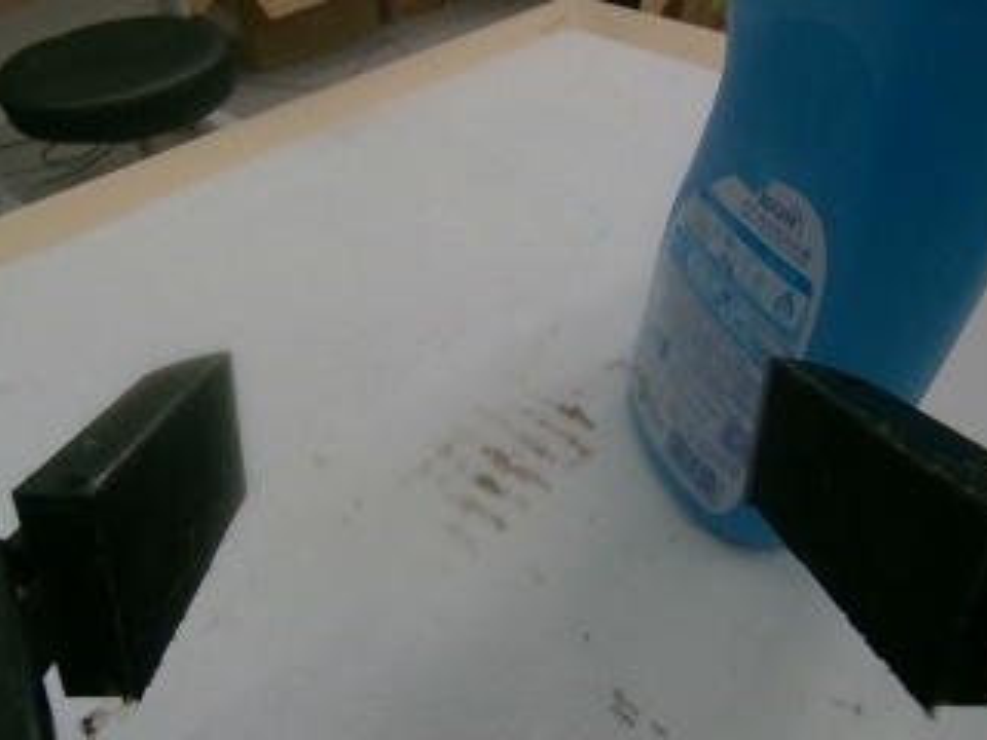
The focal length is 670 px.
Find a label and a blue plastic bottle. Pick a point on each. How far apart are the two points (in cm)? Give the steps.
Label: at (744, 254), depth ≈ 16.4 cm
Blue plastic bottle: at (899, 103), depth ≈ 11.9 cm
Difference across the image ≈ 2.0 cm
Depth difference = 16.4 − 11.9 = 4.5 cm
Straight-line distance = √(difference across the image² + depth difference²) = √(2.0² + 4.5²) = 4.9 cm
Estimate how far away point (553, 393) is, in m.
0.259
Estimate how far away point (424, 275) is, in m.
0.315
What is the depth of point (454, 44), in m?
0.524
